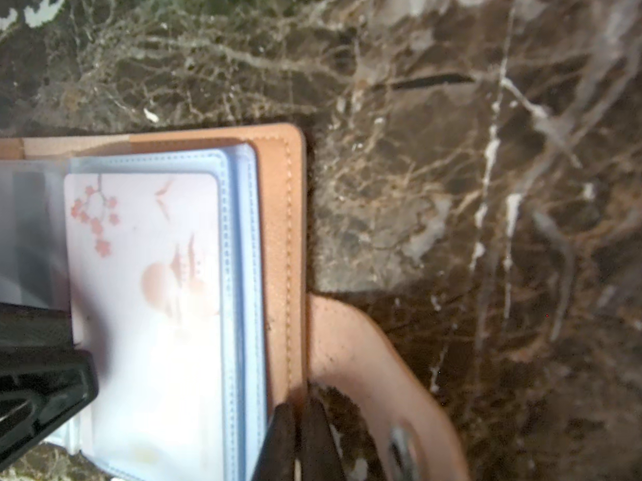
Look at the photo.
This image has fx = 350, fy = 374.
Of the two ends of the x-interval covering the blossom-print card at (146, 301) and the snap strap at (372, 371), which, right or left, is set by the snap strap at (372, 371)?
right

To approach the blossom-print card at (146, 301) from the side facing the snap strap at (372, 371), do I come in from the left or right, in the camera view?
right

